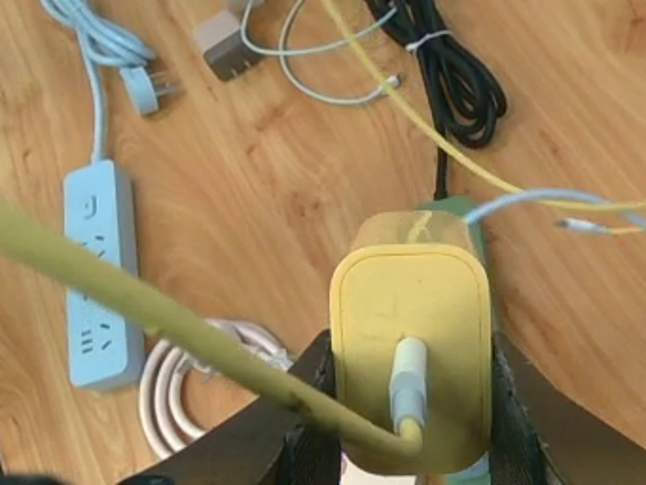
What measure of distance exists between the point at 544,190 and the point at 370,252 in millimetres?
384

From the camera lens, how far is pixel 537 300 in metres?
0.452

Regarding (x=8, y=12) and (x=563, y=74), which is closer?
(x=563, y=74)

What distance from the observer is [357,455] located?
0.429 ft

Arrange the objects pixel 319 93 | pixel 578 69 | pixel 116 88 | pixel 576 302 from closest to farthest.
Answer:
pixel 576 302
pixel 578 69
pixel 319 93
pixel 116 88

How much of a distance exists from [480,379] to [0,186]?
606mm

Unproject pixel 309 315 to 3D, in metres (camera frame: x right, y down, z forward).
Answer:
(-0.008, 0.050, 0.504)

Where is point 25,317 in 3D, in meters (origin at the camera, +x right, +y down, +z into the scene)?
(-0.222, 0.057, 0.585)

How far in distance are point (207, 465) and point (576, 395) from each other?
0.379 m

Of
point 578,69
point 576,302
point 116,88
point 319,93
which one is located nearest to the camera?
point 576,302

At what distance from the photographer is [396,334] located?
0.126m

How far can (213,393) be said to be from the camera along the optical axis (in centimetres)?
50.5

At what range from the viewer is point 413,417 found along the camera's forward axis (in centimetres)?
11.3

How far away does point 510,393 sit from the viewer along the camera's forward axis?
10.8 centimetres

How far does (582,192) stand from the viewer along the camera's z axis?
1.543ft

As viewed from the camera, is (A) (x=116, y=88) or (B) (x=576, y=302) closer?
(B) (x=576, y=302)

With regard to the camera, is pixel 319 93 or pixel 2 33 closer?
pixel 319 93

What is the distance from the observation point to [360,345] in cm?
12.8

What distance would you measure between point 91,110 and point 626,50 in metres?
0.436

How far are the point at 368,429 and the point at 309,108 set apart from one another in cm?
48.0

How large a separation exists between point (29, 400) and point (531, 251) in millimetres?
371

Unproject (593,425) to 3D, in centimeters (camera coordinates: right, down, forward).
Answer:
(3.6, 2.4, 9.2)

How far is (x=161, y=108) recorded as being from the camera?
2.057 feet
